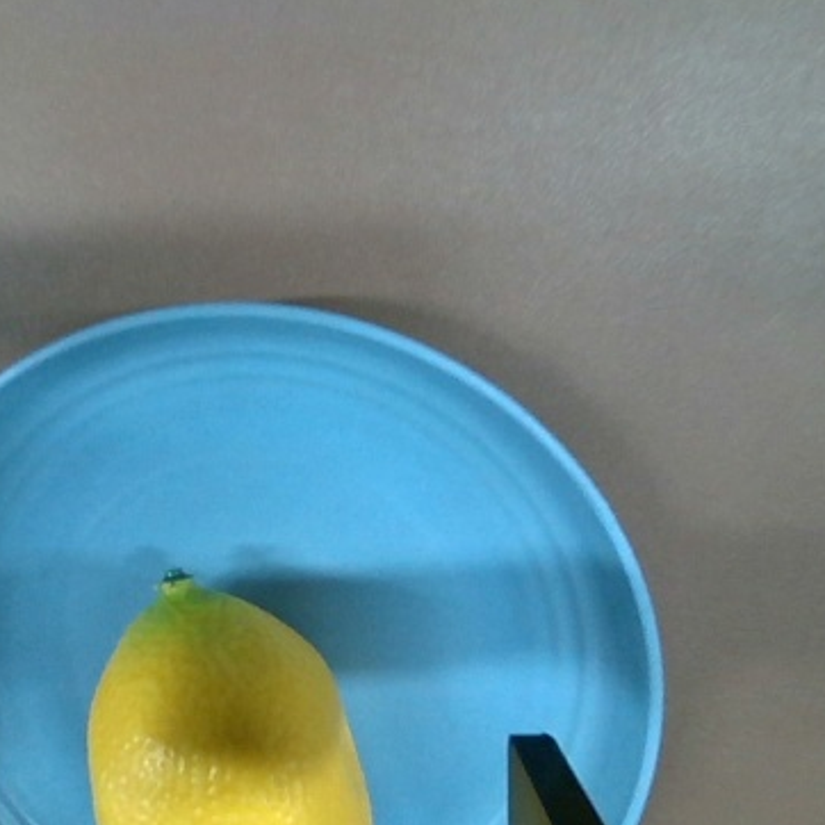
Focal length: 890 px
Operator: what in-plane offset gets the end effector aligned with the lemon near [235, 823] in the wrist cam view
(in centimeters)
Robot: Before approaching the lemon near [235, 823], the arm must first move 0.4 centimeters to the left and 2.4 centimeters down.
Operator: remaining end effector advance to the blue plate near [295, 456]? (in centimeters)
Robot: The forward distance from the fingertips along the tool axis to the blue plate near [295, 456] is 6.4 centimeters.
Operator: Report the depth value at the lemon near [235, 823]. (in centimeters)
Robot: The camera is separated from the lemon near [235, 823] by 18.2 centimeters.
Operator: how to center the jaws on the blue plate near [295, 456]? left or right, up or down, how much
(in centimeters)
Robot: The horizontal and vertical correction to target the blue plate near [295, 456] is 0.8 centimeters to the right and 4.5 centimeters up.
